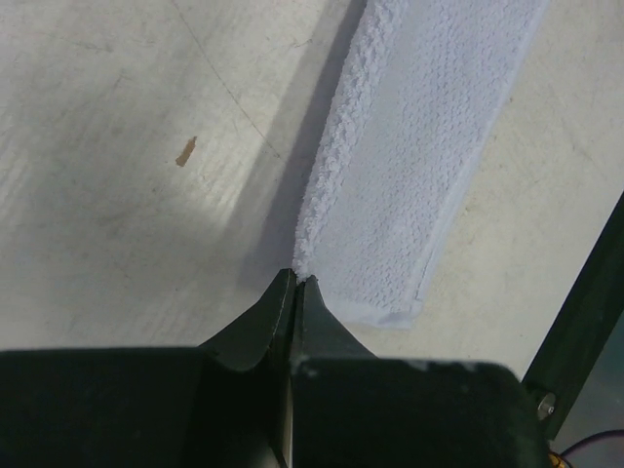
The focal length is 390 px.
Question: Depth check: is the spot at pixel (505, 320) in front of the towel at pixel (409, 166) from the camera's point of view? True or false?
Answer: False

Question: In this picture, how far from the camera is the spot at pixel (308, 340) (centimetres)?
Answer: 8.3 centimetres

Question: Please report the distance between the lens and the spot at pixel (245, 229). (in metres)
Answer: 0.165 metres

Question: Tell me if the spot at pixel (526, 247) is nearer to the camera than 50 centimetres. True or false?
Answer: True

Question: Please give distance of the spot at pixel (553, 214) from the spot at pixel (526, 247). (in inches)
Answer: 1.4 inches

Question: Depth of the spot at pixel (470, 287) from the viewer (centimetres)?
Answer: 25.9 centimetres

